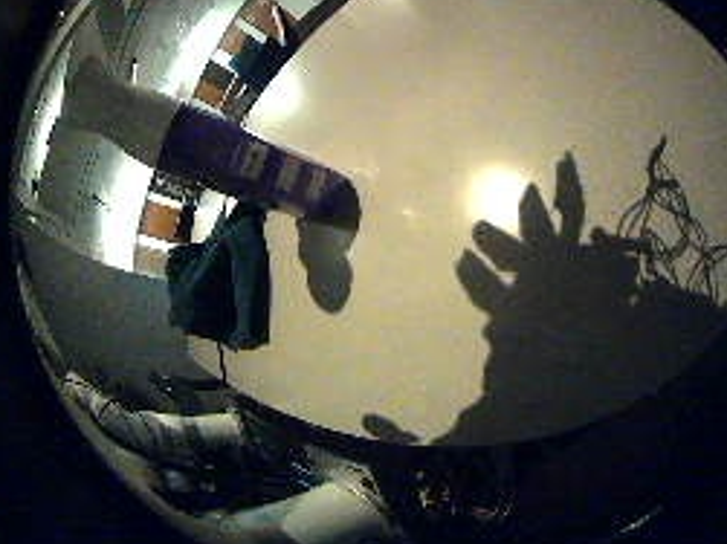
The distance between the camera and pixel column 320, row 201 comes out to 166 millimeters.
A string stretched from pixel column 270, row 235 to pixel column 320, row 201 would measure 159 millimeters.
Pixel column 270, row 235 is farther from the camera than pixel column 572, row 374 by 219 millimeters.
